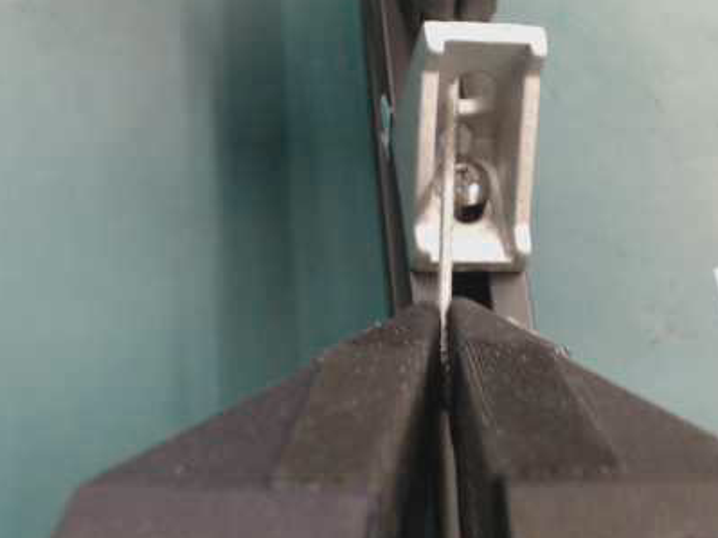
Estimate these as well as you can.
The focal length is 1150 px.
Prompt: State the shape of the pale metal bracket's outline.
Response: Roughly rectangular, taller than wide

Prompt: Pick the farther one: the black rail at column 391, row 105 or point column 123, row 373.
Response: black rail at column 391, row 105

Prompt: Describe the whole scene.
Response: Two dark gripper jaws reach in from the bottom of the photo, with a thin, pale strip between them. The strip extends up in front of a whitish metal bracket with a shiny screw inside, which sits on a dark rail. The surface behind is a muted blue-green.

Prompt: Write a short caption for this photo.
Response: Gripper jaws near a pale metal bracket

